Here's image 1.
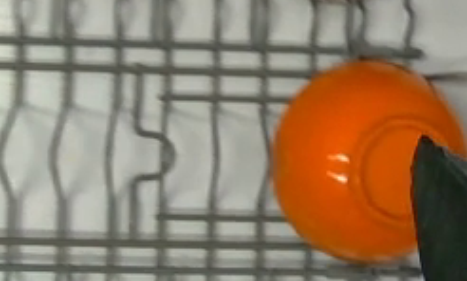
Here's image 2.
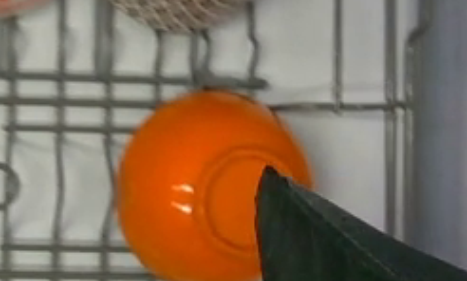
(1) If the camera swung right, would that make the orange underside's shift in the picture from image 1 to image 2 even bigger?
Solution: Yes
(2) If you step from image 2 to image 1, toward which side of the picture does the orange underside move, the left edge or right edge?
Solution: Right edge
